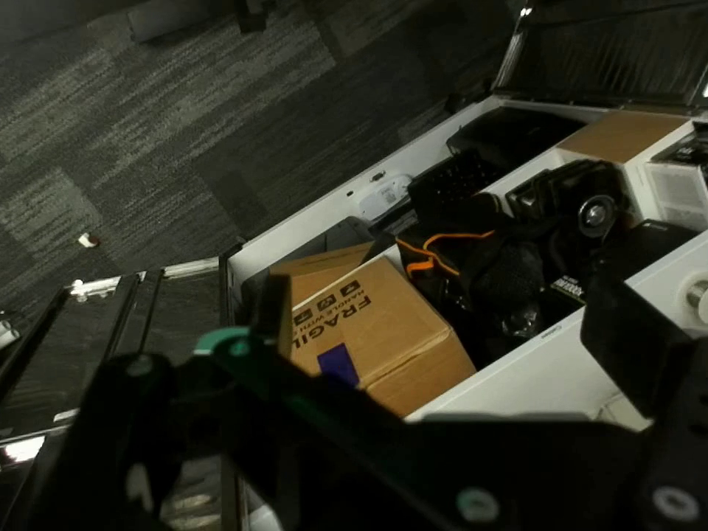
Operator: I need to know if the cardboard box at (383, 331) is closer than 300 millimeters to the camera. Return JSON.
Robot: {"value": false}
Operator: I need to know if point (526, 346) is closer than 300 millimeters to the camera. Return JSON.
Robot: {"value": false}
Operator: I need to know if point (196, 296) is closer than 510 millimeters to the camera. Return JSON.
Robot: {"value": false}
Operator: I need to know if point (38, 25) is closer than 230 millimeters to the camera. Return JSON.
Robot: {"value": false}
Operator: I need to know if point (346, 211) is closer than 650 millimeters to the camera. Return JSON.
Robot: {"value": false}
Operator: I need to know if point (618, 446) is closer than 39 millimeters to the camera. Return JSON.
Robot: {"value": false}
